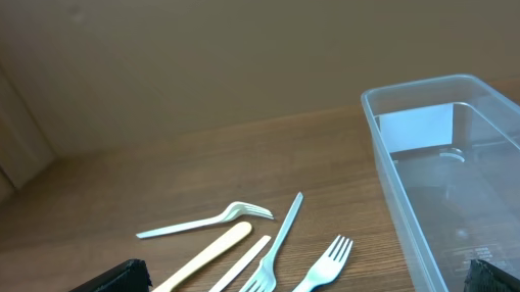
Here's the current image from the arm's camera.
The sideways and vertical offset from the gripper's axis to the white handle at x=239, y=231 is 7.7 centimetres left and 16.2 centimetres down.
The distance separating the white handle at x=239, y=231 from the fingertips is 28.8 centimetres.
